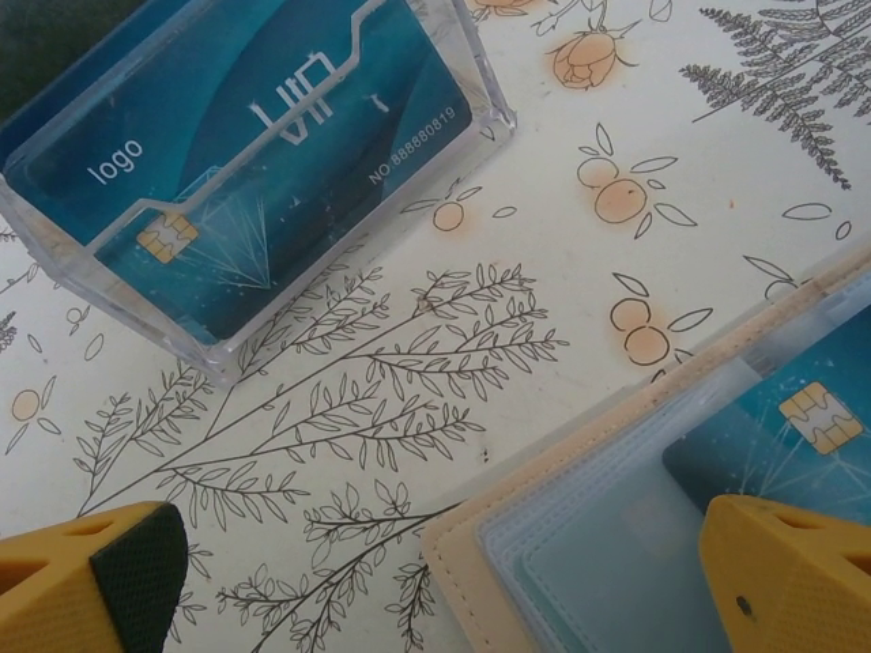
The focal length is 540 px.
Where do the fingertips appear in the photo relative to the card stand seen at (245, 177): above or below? In the photo, the fingertips are below the card stand seen at (245, 177).
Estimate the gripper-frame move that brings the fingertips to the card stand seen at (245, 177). The gripper should go 4.5 cm left, 5.0 cm up and 5.4 cm forward.
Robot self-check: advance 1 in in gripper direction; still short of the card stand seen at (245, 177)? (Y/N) Y
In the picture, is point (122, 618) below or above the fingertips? Point (122, 618) appears below the fingertips in the picture.
